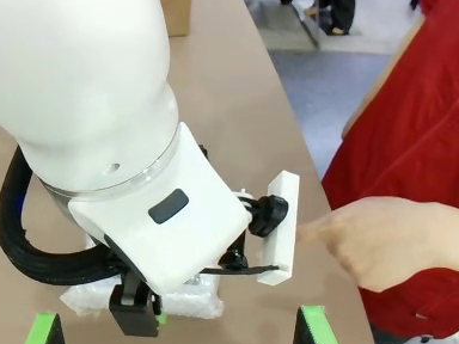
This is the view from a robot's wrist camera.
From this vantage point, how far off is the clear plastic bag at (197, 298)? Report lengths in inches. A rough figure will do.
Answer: 17 inches
